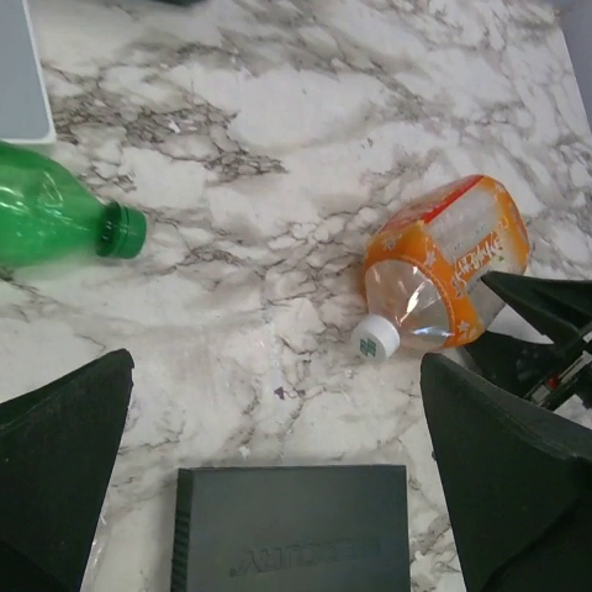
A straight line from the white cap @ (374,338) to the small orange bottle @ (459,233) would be 4.3 in long.
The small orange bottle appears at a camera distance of 14.3 in.
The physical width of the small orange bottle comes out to 4.5 in.
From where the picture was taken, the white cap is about 12.8 in away.
